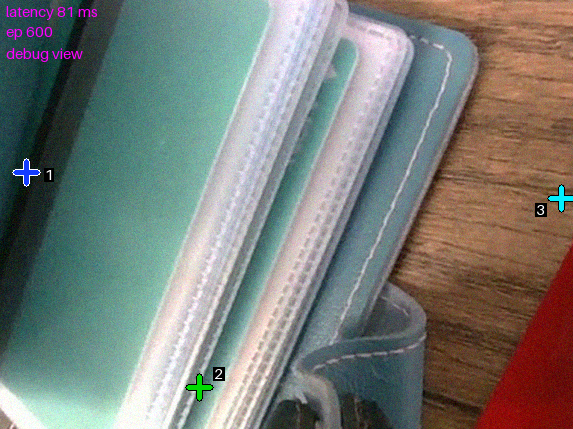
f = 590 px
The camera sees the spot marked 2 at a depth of 9.2 centimetres.
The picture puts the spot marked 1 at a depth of 10.7 centimetres.
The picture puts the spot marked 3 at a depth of 8.9 centimetres.
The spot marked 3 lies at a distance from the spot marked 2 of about 6.4 centimetres.
